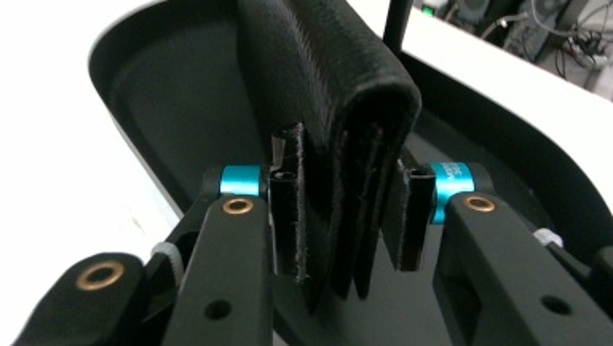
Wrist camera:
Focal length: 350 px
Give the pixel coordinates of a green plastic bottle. green plastic bottle not found
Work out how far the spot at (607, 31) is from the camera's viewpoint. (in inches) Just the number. 58.2
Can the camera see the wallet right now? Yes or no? yes
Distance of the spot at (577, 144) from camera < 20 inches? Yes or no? yes
